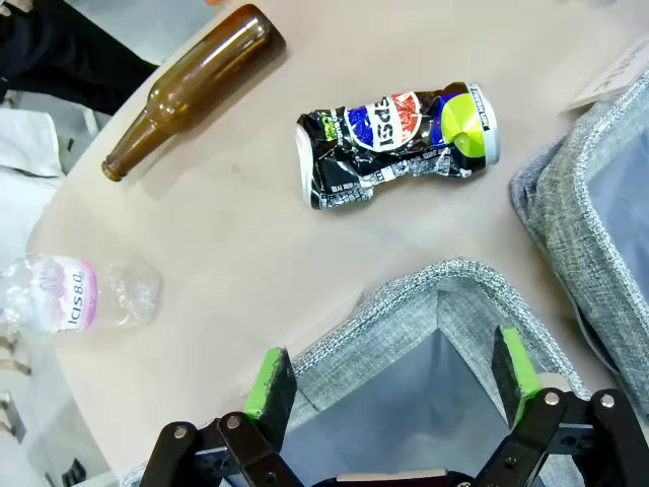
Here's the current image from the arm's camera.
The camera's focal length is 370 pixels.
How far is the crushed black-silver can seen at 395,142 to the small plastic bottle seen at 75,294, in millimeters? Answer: about 230 millimeters
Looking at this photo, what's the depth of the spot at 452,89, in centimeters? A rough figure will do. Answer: about 19 centimeters
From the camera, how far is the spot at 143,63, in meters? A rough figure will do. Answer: about 1.02 meters
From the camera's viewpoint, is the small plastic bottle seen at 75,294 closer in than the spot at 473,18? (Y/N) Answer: Y
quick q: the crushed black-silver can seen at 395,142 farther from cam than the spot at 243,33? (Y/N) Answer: N
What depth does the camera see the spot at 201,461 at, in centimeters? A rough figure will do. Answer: about 9 centimeters
